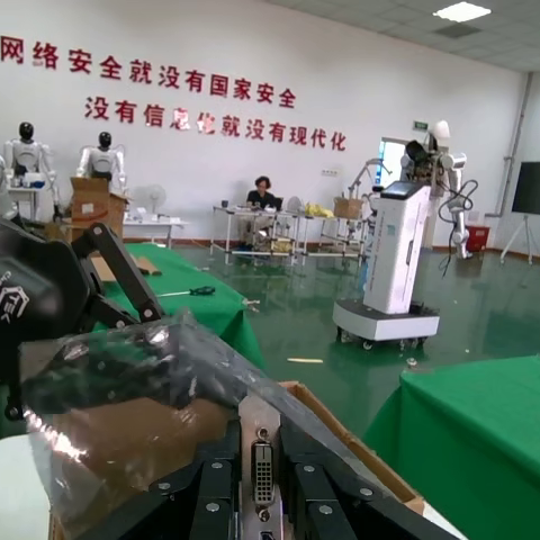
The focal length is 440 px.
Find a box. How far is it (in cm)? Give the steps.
Pixel: (349, 208)
Edge pixels: (334, 206), (361, 210)
Size in pixels = sqrt((361 - 334)^2 + (210 - 206)^2) = 27 px
Physical size ≈ 36.5 cm
Depth = focal length * physical size / size in pixels = 440 * 36.5 / 27 = 594.8 cm
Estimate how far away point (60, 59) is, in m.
5.136
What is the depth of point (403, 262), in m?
3.078
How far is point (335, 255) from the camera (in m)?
6.481
